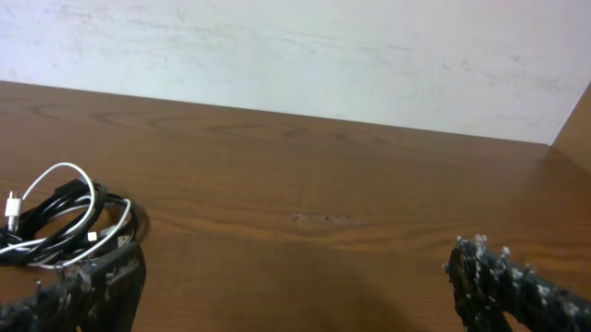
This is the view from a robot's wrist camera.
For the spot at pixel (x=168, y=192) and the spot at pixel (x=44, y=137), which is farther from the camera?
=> The spot at pixel (x=44, y=137)
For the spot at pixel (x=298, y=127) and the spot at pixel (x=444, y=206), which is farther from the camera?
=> The spot at pixel (x=298, y=127)
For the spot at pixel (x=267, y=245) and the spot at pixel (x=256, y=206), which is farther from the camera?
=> The spot at pixel (x=256, y=206)
